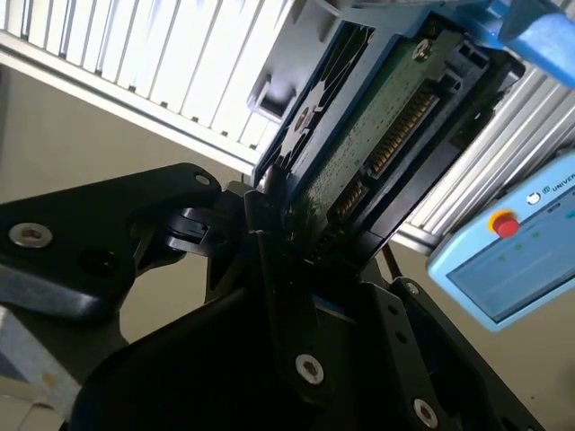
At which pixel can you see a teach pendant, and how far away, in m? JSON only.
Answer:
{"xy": [512, 260], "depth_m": 0.526}

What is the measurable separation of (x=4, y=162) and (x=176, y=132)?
127.9 cm

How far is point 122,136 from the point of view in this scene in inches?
50.55

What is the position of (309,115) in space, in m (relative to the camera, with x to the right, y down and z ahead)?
(0.009, -0.042, 0.145)

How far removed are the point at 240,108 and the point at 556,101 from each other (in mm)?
396

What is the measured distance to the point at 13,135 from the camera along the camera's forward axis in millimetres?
1277

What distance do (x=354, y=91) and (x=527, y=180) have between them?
46.1 centimetres

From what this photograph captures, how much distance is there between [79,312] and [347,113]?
88 mm

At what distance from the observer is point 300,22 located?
38.4cm

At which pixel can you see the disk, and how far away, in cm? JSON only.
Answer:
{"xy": [377, 135], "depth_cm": 9.4}

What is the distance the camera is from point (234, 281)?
9.3cm

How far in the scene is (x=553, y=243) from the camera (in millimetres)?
514

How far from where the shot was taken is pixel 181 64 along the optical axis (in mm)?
411

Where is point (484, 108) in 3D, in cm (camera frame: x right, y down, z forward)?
(4.6, -2.6, 8.2)

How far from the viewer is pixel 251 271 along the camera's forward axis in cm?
8.8

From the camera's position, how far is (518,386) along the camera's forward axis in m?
2.103

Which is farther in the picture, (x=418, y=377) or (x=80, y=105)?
(x=80, y=105)

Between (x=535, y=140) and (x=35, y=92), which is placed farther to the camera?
(x=35, y=92)

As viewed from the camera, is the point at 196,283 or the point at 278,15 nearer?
the point at 278,15
